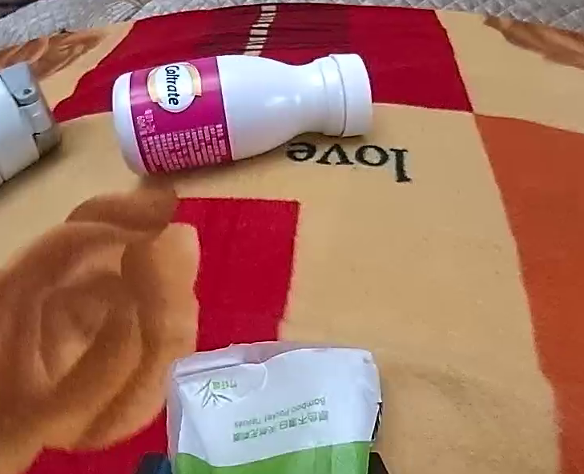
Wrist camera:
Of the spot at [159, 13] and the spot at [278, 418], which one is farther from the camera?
the spot at [159, 13]
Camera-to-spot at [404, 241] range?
approximately 17.7 cm
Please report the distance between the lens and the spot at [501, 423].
approximately 12.3 cm
